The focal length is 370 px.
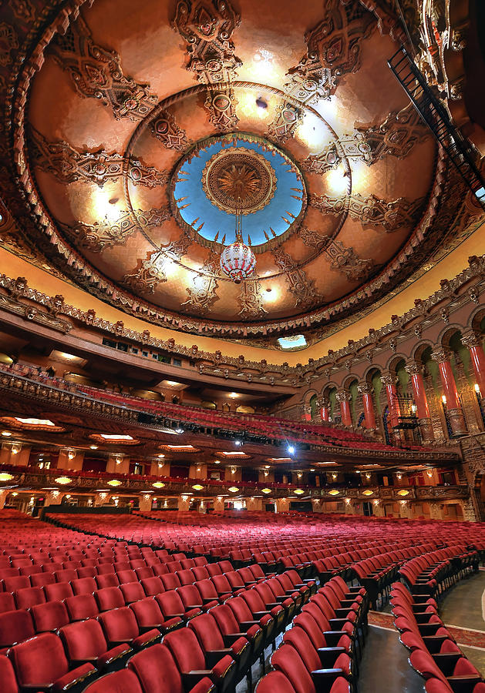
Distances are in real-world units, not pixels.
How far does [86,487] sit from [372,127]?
18204 millimetres

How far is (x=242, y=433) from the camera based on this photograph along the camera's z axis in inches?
531

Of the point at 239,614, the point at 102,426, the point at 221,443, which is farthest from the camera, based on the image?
the point at 221,443

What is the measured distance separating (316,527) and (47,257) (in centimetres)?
1711

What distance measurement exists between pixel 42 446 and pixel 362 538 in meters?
12.1

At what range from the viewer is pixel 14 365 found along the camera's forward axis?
11.6m

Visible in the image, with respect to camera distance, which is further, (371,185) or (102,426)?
(371,185)

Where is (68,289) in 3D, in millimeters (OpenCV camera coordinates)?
(-9186, -2988, 19422)

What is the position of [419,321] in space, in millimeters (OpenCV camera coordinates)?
(8372, -1188, 17469)

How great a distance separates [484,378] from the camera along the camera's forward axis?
551 inches

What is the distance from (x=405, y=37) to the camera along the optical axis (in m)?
11.0

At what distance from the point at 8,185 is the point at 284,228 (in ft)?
43.7

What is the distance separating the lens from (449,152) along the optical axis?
11180 mm

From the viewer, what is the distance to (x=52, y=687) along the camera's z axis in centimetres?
184

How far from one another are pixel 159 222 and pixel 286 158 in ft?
23.4

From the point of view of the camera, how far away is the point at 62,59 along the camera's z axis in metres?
11.8

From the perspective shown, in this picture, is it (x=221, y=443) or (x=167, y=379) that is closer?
(x=221, y=443)

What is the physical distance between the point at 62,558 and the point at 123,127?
15301mm

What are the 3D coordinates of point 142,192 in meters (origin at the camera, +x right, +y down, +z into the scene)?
(-4.82, -7.44, 17.72)

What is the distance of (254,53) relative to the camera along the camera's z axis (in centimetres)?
1291

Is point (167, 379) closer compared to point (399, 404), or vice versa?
point (399, 404)

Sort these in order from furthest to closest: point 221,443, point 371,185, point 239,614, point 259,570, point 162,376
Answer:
point 162,376
point 371,185
point 221,443
point 259,570
point 239,614

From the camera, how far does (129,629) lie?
9.08 feet
